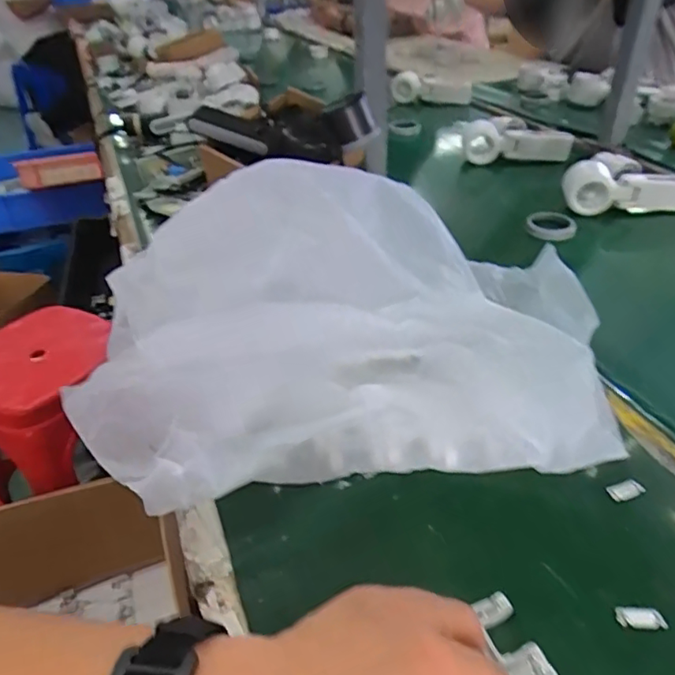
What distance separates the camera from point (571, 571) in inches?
12.82

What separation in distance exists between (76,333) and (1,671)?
93.8 cm

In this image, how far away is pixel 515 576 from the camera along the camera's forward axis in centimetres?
32.0

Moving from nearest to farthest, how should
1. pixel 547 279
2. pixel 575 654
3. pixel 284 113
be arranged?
pixel 575 654
pixel 547 279
pixel 284 113

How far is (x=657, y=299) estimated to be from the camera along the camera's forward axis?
915 mm

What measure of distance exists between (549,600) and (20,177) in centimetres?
223.0

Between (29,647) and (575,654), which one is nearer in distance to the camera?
(29,647)

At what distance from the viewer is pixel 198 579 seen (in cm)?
33.8

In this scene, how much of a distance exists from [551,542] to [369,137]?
0.493 metres

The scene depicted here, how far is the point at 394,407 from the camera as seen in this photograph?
40.7cm

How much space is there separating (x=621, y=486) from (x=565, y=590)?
0.092m

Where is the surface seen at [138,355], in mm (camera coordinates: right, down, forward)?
(-137, 12, 382)

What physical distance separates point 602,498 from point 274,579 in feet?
0.712

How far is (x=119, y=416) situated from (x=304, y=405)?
0.124m

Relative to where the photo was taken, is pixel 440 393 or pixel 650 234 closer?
pixel 440 393

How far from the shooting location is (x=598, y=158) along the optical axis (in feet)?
2.594

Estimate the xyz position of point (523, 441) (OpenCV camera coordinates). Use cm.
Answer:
(12.6, 7.1, 37.9)

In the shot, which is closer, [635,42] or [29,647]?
[29,647]

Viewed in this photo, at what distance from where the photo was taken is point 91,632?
0.250 meters

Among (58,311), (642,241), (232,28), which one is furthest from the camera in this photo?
(232,28)

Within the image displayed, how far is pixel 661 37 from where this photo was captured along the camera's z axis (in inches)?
54.36

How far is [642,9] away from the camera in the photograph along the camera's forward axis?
0.785m

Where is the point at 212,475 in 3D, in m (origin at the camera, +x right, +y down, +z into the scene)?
(-0.077, 0.085, 0.342)
